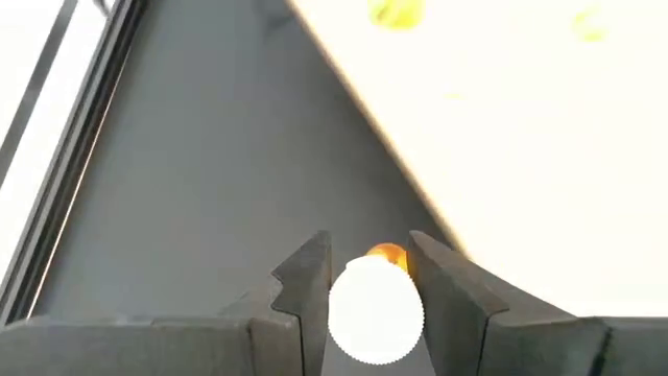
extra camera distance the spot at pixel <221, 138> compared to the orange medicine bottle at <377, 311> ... 247 mm
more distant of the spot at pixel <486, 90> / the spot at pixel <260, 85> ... the spot at pixel <260, 85>
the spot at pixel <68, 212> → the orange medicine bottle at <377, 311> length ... 373 mm
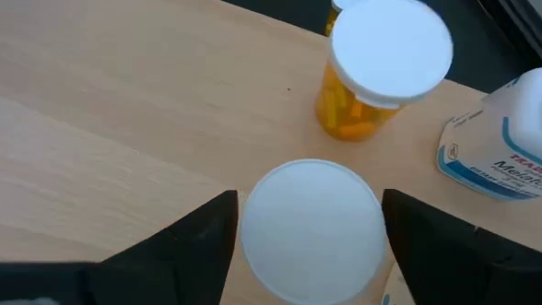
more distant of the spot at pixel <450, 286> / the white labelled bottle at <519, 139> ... the white labelled bottle at <519, 139>
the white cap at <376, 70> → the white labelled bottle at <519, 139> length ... 61 mm
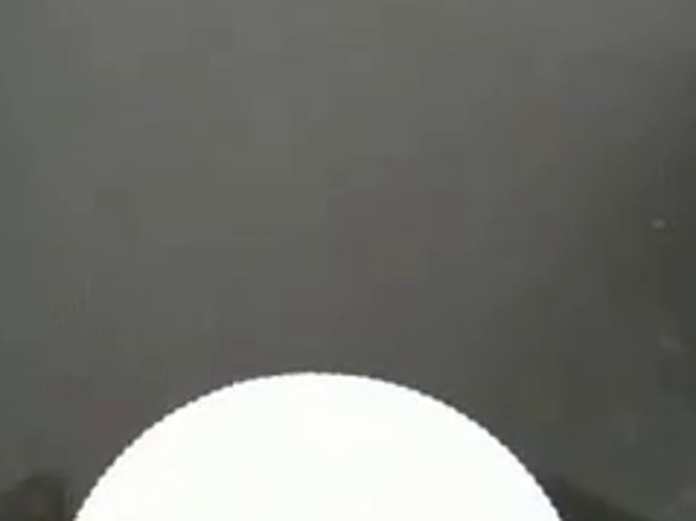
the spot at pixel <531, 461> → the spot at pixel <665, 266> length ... 38 mm
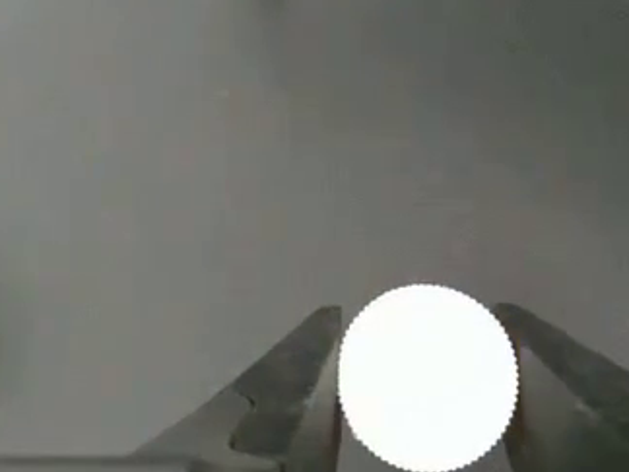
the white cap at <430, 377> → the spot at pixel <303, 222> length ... 79 mm
